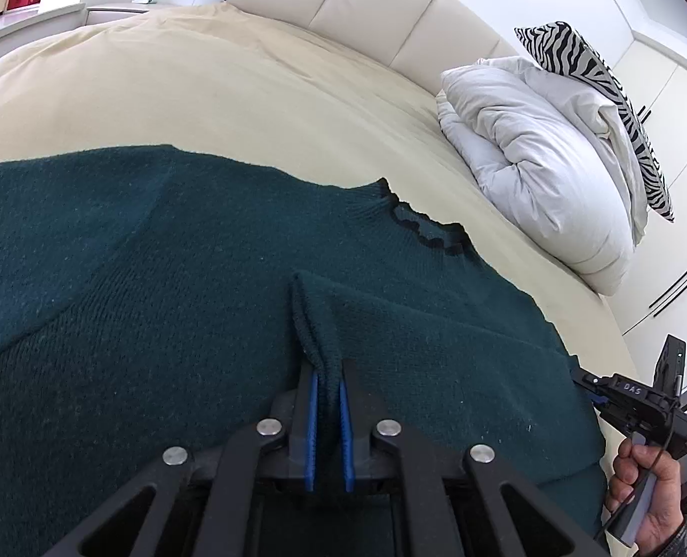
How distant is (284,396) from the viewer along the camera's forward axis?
9.1 cm

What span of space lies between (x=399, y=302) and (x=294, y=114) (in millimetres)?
216

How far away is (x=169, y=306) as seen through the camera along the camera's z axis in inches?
3.75

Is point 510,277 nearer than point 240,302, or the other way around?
point 240,302

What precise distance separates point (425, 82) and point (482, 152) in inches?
39.96

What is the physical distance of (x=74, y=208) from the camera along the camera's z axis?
0.298 feet

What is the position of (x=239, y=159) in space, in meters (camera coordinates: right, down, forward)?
(-0.066, -0.077, 0.177)

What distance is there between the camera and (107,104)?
0.144 m

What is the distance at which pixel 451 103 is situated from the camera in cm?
64.6

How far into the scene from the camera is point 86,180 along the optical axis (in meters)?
0.101

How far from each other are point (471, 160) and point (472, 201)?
0.281 metres

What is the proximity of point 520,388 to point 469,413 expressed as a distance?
77 mm

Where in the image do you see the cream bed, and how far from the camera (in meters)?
(224, 92), 0.232 meters

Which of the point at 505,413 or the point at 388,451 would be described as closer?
the point at 388,451

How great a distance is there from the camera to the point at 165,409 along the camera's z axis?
2.99 inches

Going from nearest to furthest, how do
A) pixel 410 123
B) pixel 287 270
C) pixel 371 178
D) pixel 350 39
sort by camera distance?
1. pixel 287 270
2. pixel 371 178
3. pixel 410 123
4. pixel 350 39

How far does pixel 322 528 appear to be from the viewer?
0.257 ft

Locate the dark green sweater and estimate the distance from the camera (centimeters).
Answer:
(149,302), 9.1 centimeters

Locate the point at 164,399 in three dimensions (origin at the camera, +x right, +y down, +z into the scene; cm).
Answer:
(-5.5, 3.7, 7.7)
